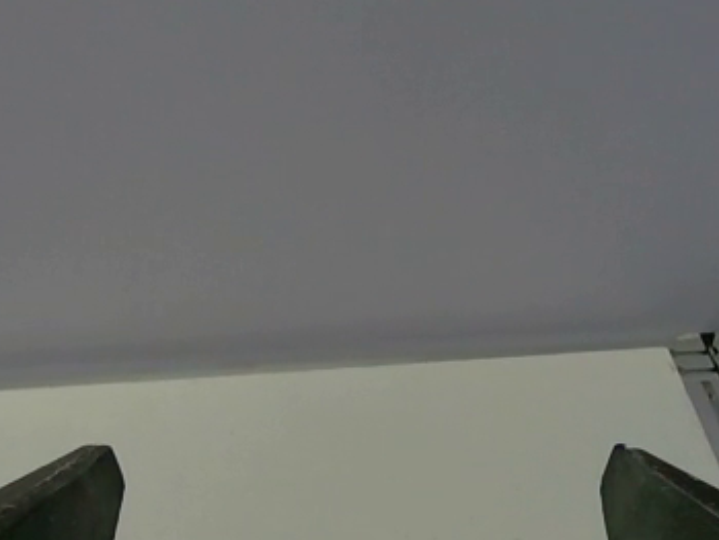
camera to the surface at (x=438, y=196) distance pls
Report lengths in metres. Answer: About 0.769 m.
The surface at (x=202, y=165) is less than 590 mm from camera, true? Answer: No.
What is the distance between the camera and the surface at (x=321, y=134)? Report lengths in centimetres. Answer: About 73.8 cm.
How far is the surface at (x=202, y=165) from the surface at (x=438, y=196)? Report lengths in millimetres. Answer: About 221 mm.
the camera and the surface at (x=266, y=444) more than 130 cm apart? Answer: No.
